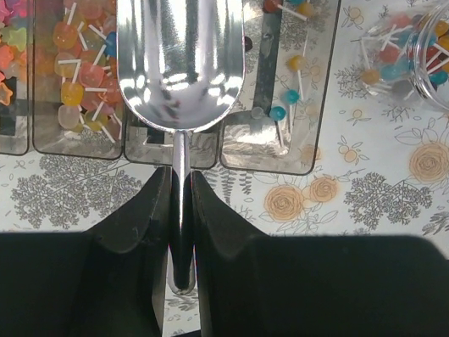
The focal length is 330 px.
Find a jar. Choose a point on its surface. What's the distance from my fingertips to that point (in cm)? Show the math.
Where the fingertips would meet: at (179, 176), depth ≈ 14.9 cm
Jar: at (410, 52), depth ≈ 28.4 cm
Ahead = object depth − fingertip depth = 28.4 − 14.9 = 13.5 cm
Right of the fingertips ≈ 19.9 cm
Down from the fingertips ≈ -9.1 cm
Straight-line distance = √(ahead² + right² + down²) = √(13.5² + 19.9² + (-9.1)²) = 25.7 cm
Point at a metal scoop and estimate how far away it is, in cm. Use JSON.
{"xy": [180, 22], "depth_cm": 12.5}
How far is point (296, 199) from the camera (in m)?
0.338
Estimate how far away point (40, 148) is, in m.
0.343
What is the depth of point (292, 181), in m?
0.335
